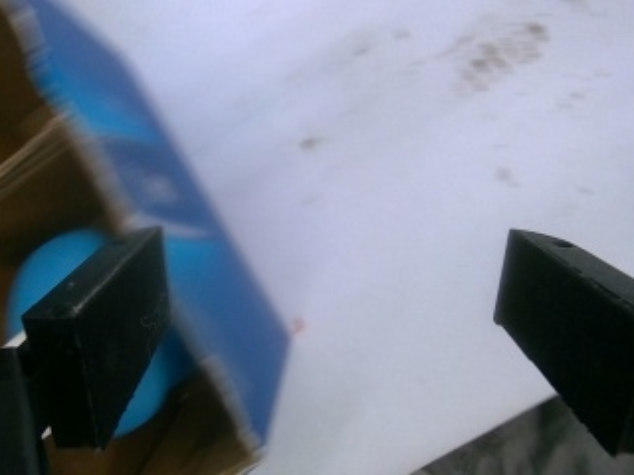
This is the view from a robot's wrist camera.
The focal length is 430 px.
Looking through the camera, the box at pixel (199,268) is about 8.2 inches away.
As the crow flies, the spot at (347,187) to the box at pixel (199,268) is 5.7 inches.
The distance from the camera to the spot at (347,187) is 12.4 inches.
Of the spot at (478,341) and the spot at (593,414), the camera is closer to the spot at (593,414).
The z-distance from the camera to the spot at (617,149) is 12.5 inches.
